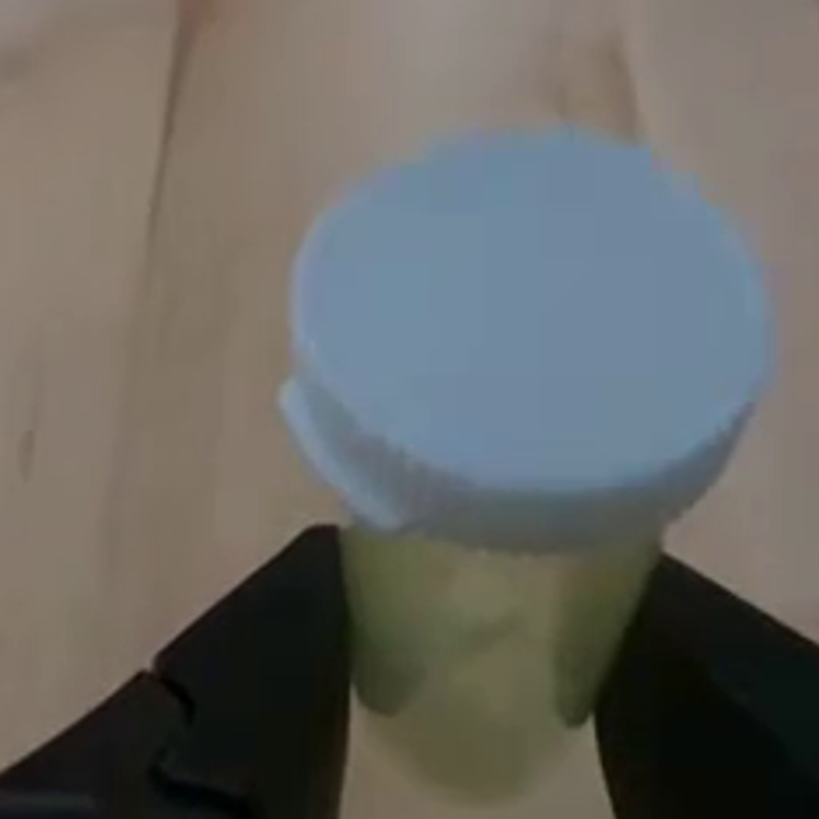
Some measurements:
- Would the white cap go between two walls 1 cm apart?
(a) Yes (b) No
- b
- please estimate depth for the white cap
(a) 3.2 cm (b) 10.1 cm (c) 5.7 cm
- c
